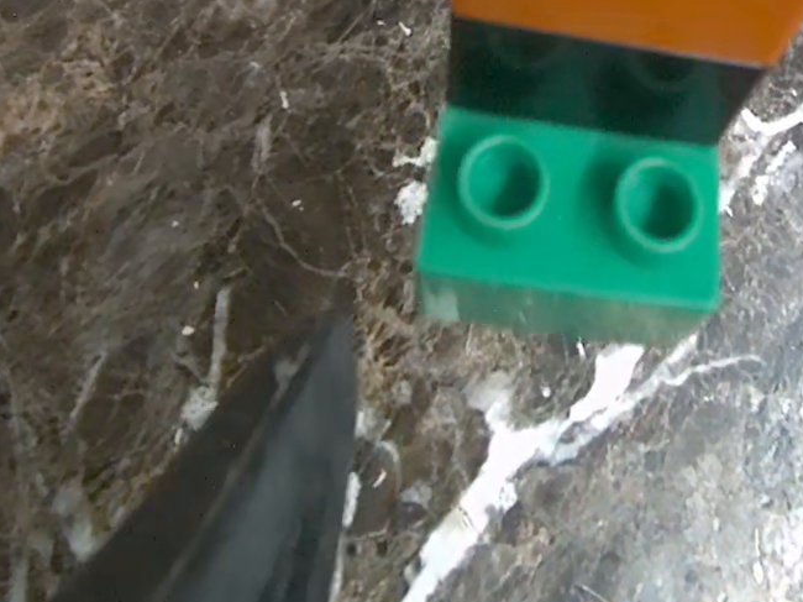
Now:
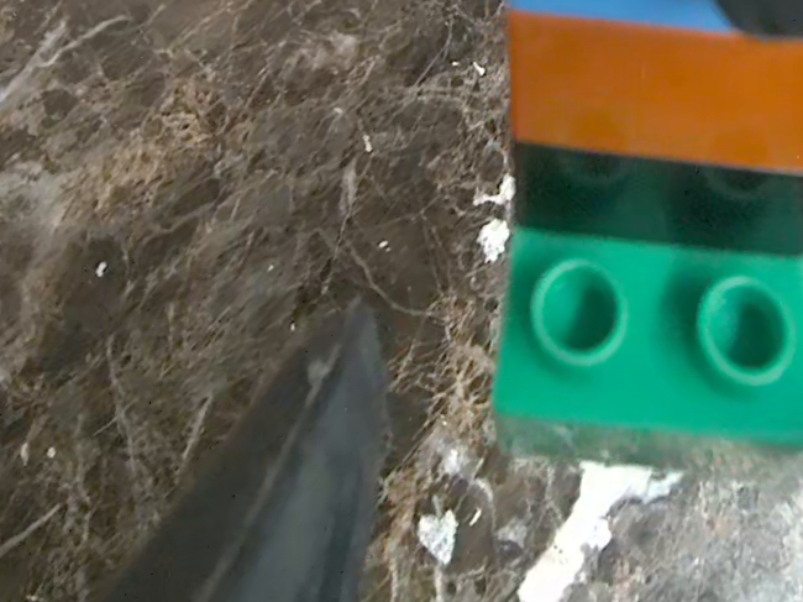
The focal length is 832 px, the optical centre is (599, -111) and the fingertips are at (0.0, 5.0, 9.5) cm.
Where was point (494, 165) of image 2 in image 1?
[416, 126]
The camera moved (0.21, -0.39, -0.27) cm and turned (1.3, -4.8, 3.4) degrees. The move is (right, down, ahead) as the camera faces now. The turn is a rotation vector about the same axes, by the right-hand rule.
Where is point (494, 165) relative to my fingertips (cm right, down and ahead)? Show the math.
Same point in image 1: (416, 126)
Lens distortion: small, but non-square pixels can throw off triangulation
Estimated depth ≈ 23.8 cm
Right of the camera ≈ -3.0 cm
Down from the camera ≈ 7.4 cm
Offset = (right, down, depth) - fingertips = (-3.0, 7.4, 23.8) - (0.0, 5.0, 9.5) = (-3.0, 2.4, 14.3) cm
Between the fingers? no
